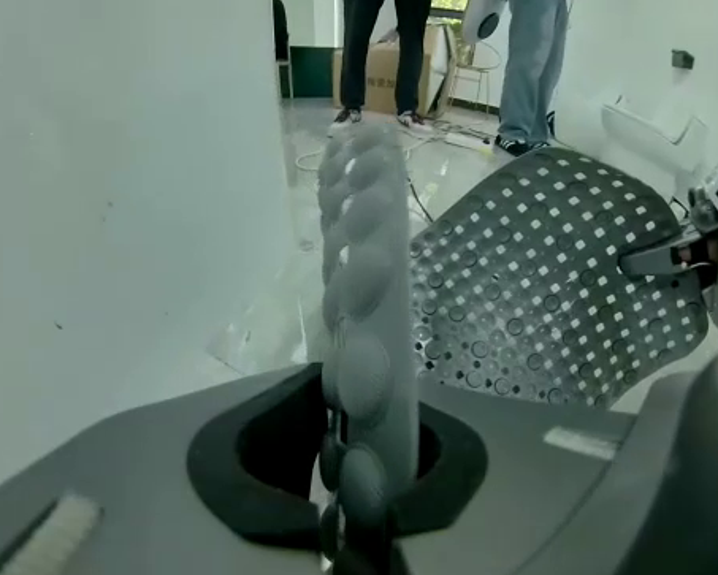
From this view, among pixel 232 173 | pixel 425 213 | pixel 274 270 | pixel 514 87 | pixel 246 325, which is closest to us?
pixel 232 173

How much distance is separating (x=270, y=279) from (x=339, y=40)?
10.765ft

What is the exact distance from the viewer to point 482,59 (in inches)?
70.98

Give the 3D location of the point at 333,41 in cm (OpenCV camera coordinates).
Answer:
(-22.8, -290.2, 193.2)

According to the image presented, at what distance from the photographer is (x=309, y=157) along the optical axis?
74.6cm

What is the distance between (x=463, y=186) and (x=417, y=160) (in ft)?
0.699

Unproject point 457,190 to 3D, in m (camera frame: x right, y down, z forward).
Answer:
(0.295, -0.275, 0.644)

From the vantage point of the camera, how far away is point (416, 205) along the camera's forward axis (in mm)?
572

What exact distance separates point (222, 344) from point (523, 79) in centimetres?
151.8

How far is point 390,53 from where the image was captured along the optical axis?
3.526 ft

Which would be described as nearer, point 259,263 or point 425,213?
point 259,263

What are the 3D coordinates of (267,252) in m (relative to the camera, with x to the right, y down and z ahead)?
(-0.150, -0.055, 0.367)

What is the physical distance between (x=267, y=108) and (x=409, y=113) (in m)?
1.015

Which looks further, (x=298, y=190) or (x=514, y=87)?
(x=514, y=87)

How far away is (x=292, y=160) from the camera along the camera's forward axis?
72.8 cm

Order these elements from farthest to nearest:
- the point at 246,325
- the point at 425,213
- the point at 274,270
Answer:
the point at 425,213
the point at 274,270
the point at 246,325

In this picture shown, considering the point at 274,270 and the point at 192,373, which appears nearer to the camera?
the point at 192,373

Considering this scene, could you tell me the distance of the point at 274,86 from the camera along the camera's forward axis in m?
0.261

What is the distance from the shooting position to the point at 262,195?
32.0cm

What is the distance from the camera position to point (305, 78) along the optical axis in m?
1.858

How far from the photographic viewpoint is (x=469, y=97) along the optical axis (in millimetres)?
1976

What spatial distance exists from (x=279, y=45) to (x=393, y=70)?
119.5cm

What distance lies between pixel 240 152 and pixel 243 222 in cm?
9.6
